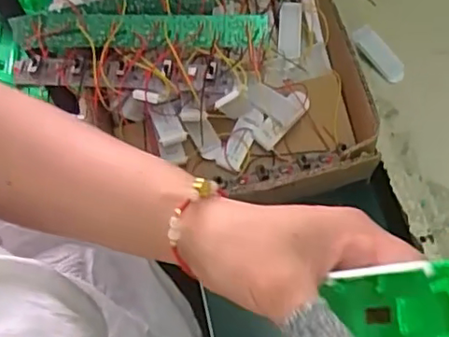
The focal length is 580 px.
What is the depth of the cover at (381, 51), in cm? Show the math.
Edges: (354, 30), (402, 80)
Actual size ≈ 6.1 cm
Size in pixels = √((402 - 354)² + (80 - 30)²) = 69 px
Depth = focal length · actual size / size in pixels = 580 · 6.1 / 69 = 51.3 cm
